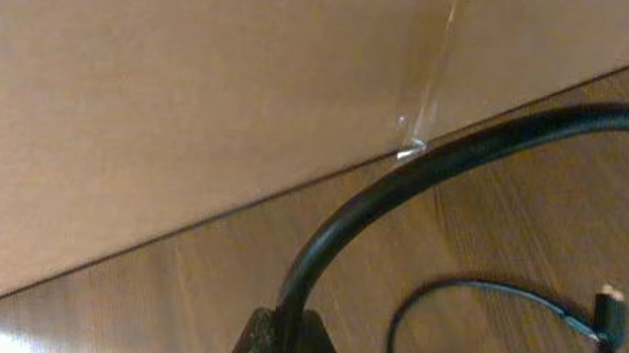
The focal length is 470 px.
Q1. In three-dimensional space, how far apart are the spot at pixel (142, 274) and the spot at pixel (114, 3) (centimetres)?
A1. ~24.5 cm

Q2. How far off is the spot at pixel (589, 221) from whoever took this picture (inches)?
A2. The camera is 14.7 in from the spot at pixel (589, 221).

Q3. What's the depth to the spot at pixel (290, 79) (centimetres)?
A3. Close to 26.8 cm.

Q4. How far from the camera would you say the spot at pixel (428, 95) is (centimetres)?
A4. About 33.8 cm.

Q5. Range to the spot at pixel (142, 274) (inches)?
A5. That's 14.6 in.

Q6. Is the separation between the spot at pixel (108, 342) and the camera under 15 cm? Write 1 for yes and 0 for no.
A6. 0

